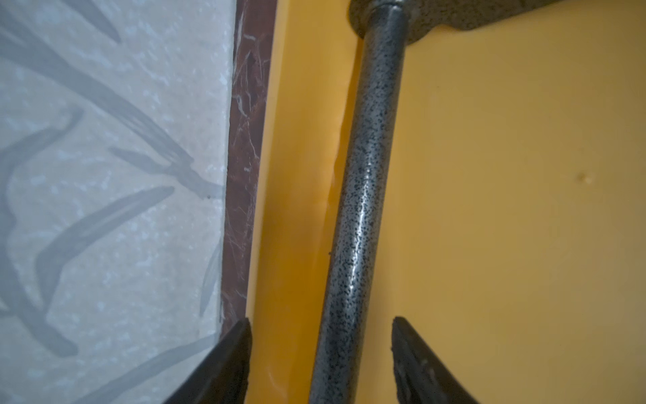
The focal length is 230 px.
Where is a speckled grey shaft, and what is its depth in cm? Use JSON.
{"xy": [337, 361], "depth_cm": 10.0}
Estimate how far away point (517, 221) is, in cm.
10.8
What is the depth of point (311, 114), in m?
0.12
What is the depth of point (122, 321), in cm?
24.4
